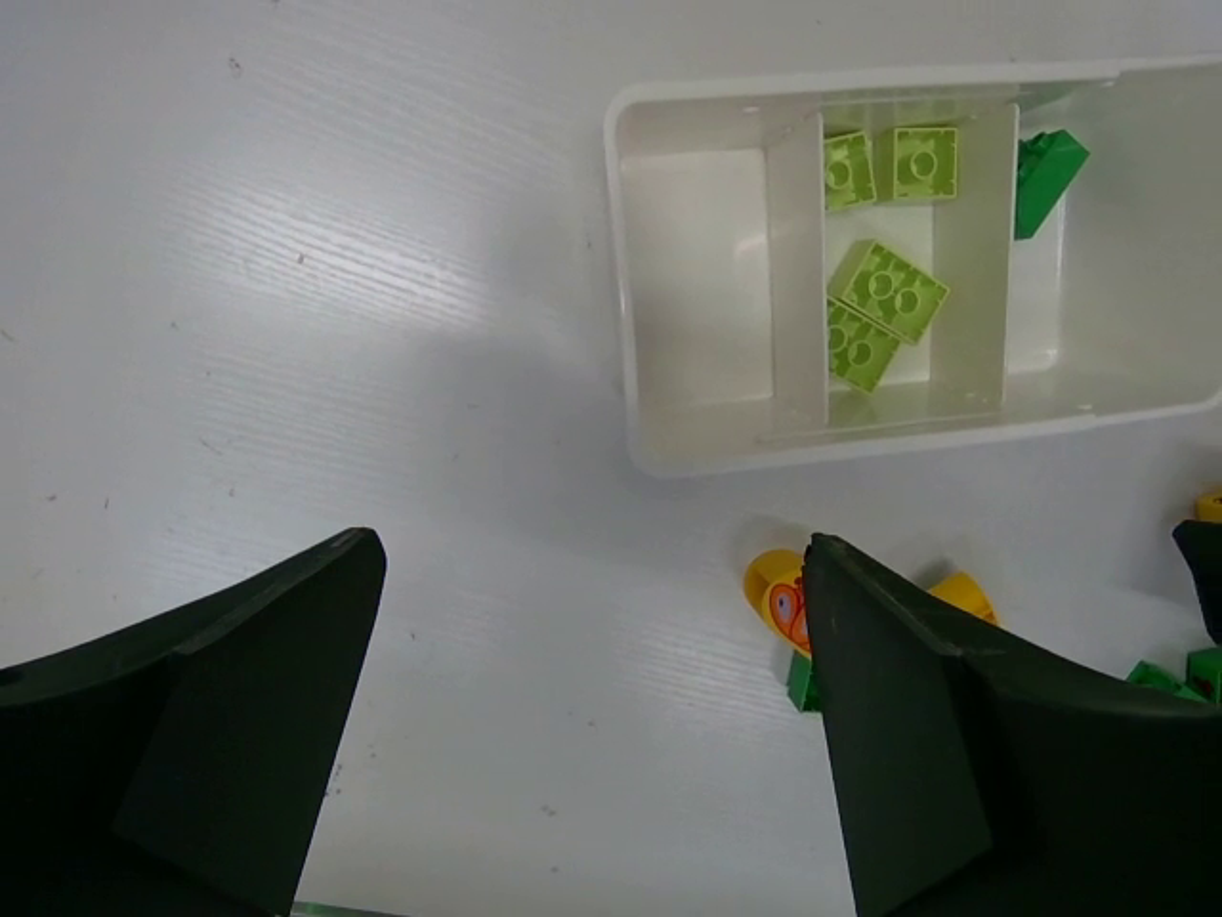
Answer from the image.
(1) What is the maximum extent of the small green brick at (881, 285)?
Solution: Based on the photo, the length of the small green brick at (881, 285) is estimated at 5.2 centimeters.
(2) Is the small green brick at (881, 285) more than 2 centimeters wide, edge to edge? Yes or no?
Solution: yes
